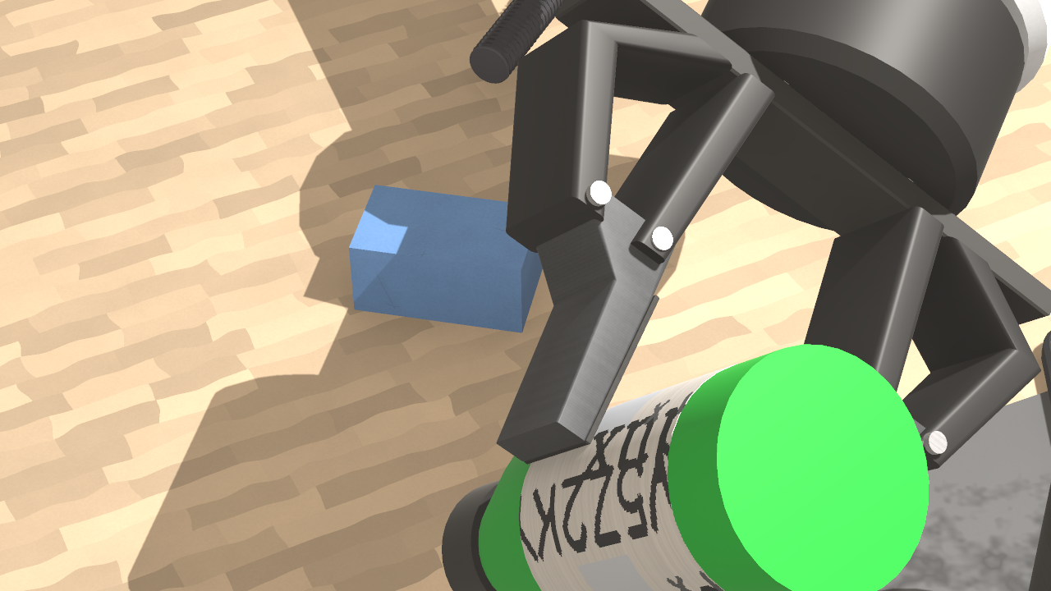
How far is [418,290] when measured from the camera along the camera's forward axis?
0.72 metres

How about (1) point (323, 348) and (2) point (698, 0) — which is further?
(2) point (698, 0)

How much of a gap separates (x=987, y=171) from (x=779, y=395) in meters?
0.42

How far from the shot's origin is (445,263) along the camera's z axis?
2.327ft

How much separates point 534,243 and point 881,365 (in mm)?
71

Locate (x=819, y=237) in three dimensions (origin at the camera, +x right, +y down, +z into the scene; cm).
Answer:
(9.7, -1.9, 75.5)

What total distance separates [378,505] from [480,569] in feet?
0.71

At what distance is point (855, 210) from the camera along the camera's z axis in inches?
18.43

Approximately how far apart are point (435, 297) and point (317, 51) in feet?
0.51

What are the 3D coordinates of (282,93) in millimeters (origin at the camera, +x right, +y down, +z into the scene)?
(-87, -72, 817)

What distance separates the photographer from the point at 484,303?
28.24 inches

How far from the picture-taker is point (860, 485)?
38.2 cm

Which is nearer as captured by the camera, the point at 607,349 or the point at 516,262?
the point at 607,349

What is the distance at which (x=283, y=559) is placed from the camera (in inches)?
25.74

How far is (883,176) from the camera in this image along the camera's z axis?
45.8 centimetres

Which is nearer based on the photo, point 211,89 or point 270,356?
point 270,356

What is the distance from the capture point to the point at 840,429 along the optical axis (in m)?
0.38

